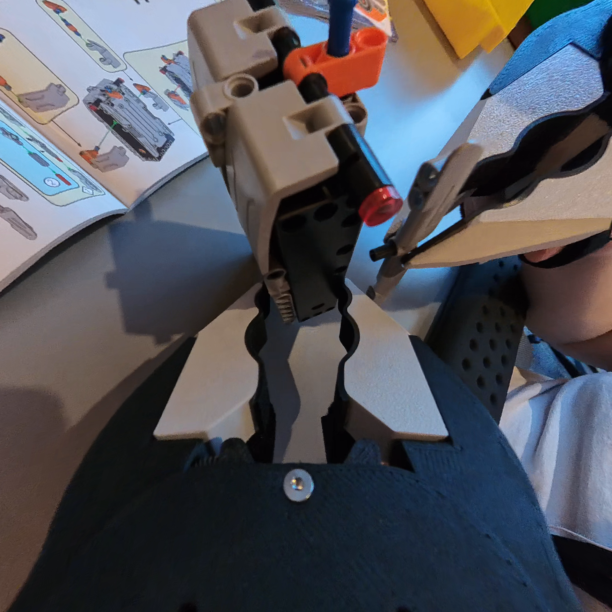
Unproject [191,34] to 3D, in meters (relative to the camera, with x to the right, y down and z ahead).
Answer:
(-0.028, -0.066, 0.063)

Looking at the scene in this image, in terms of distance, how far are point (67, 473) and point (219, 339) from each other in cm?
9.4

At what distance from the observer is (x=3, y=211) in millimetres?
102

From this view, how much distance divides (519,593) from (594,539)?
23.3 centimetres

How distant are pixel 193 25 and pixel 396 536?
115 mm

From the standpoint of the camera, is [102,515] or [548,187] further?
[548,187]

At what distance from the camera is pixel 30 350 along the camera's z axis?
111mm

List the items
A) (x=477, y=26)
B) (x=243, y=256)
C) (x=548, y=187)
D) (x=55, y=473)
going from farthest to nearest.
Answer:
(x=477, y=26) → (x=243, y=256) → (x=55, y=473) → (x=548, y=187)

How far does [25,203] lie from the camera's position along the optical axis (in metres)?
0.106

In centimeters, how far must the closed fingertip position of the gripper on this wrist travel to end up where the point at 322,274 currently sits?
6.0

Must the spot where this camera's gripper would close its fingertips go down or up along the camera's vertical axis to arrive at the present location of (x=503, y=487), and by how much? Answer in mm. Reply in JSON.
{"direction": "down", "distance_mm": 52}

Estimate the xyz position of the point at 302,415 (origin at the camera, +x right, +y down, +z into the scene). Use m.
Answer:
(-0.002, 0.070, 0.163)

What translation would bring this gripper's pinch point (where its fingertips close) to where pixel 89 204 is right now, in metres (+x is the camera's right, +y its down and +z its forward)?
(-0.100, -0.033, -0.034)

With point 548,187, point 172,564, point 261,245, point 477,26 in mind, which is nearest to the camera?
point 172,564

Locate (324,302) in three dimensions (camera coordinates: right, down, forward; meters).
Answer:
(0.009, -0.002, 0.124)

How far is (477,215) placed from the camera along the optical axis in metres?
0.086

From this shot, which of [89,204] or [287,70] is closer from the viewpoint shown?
[287,70]

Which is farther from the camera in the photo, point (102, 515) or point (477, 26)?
point (477, 26)

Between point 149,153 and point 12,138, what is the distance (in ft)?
0.168

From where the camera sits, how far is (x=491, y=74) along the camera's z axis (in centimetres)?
40.3

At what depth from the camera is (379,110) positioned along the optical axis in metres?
0.255

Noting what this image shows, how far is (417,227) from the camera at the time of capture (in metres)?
0.079

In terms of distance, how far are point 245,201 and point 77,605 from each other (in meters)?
0.077

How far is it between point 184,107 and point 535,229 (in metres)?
0.192

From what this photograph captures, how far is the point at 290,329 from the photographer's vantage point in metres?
0.169

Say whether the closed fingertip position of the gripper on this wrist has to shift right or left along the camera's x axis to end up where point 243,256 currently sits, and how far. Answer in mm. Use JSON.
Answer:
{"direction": "left", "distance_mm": 39}

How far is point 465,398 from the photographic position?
0.071m
